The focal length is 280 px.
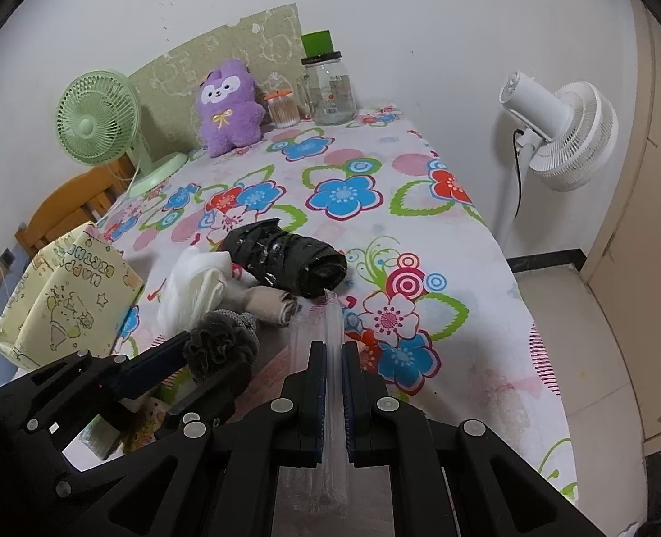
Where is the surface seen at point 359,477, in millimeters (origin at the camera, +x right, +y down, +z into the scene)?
(15, 107, 112)

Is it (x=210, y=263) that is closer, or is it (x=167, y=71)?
(x=210, y=263)

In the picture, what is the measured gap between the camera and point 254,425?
0.066 m

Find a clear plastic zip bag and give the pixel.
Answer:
(331,324)

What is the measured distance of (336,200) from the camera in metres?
0.283

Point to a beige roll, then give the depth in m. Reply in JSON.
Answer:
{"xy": [270, 305], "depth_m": 0.180}

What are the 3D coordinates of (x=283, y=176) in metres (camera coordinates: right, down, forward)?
(-0.062, -0.122, 0.351)

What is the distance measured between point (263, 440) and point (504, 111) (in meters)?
0.806

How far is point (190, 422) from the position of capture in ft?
0.208

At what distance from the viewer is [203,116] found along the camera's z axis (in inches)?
18.46

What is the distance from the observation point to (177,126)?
57.1 cm

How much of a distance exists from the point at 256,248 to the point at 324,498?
0.568ft

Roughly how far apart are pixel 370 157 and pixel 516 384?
12.10 inches

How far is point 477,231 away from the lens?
0.698ft

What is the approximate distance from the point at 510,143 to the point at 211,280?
0.803m

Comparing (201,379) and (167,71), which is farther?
(167,71)

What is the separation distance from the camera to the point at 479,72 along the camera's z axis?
1.540ft

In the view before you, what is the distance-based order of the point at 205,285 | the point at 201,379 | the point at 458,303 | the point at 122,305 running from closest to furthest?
the point at 201,379, the point at 205,285, the point at 458,303, the point at 122,305

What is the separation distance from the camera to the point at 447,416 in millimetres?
125
